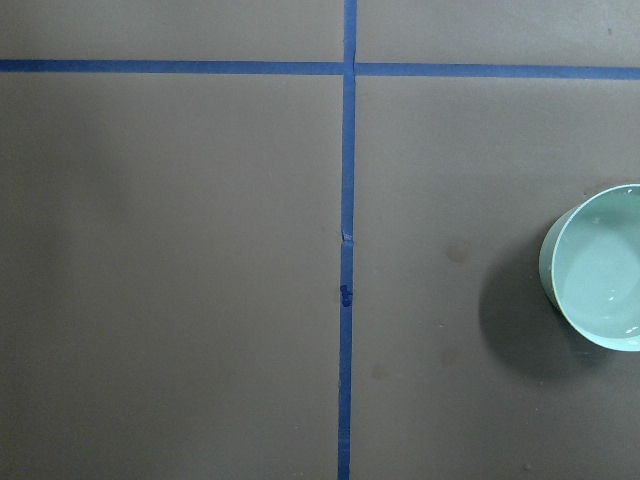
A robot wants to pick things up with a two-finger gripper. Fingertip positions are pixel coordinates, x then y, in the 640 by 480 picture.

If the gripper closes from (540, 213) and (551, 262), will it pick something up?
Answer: No

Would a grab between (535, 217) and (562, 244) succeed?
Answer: Yes

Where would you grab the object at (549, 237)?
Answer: [[527, 229], [566, 242]]

